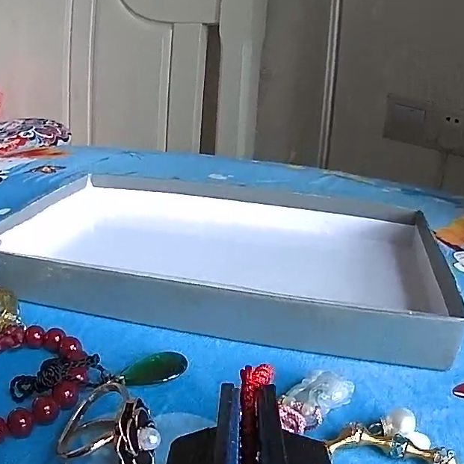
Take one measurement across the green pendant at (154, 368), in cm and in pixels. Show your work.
Physical span ≈ 3.3 cm
Edge pixels: (119, 374), (188, 363)
Span in the image = √((188 - 119)² + (374 - 363)²) = 70 px
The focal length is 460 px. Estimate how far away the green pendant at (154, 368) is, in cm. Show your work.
Distance = focal length · physical span / span in the image = 460 · 3.3 / 70 = 21.7 cm
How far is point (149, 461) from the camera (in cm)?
15.8
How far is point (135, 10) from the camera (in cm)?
90.5
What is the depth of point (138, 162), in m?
0.554
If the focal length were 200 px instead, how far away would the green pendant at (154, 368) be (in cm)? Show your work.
Distance = focal length · physical span / span in the image = 200 · 3.3 / 70 = 9.4 cm
